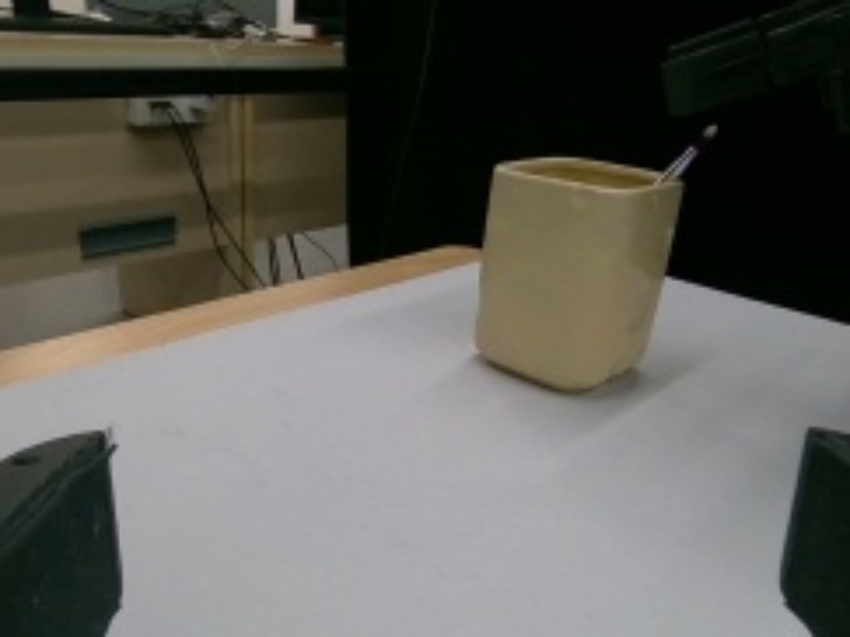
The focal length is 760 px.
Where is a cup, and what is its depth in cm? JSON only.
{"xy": [582, 215], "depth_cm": 36.4}
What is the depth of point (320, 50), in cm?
145.7
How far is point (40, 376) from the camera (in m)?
0.399
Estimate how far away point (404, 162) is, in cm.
147.5
